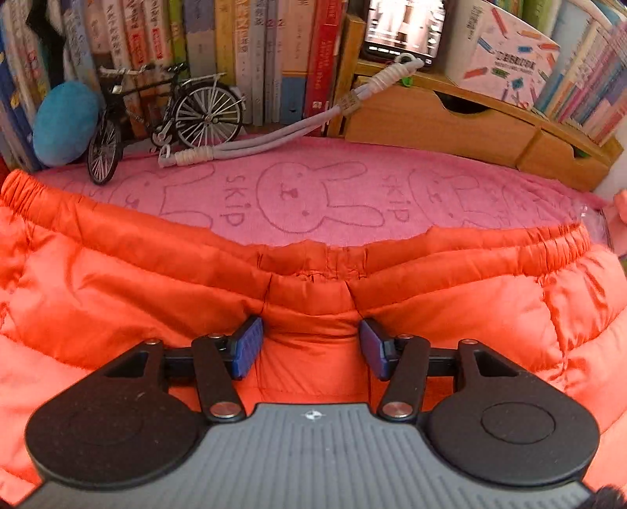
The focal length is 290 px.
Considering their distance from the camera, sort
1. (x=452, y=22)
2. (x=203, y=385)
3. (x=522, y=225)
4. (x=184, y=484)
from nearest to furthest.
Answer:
(x=184, y=484), (x=203, y=385), (x=452, y=22), (x=522, y=225)

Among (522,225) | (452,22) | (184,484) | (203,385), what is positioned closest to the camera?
(184,484)

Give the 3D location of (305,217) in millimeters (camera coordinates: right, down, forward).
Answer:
(-6, -27, 217)

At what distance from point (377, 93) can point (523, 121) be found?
0.180 meters

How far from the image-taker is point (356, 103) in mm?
205

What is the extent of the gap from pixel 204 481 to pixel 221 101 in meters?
0.266

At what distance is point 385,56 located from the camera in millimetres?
198

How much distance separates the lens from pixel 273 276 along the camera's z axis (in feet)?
0.468

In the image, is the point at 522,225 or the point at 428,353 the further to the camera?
the point at 522,225

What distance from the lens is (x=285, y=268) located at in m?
0.156

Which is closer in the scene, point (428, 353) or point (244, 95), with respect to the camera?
point (428, 353)

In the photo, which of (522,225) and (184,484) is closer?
(184,484)

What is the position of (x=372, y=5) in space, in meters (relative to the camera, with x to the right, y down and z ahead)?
(0.047, -0.196, 0.165)

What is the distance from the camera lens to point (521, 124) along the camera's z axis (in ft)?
0.782

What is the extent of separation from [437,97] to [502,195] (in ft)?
0.437

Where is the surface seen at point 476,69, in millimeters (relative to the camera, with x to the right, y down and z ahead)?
(144, -163, 190)

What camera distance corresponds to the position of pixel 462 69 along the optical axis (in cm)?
19.4

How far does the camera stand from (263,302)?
0.136 m

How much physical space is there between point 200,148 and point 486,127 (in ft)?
0.919

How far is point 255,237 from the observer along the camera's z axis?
0.669 feet

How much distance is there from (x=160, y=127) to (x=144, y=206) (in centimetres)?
7.5

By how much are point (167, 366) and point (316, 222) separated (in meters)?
0.156

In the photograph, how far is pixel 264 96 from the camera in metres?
0.246
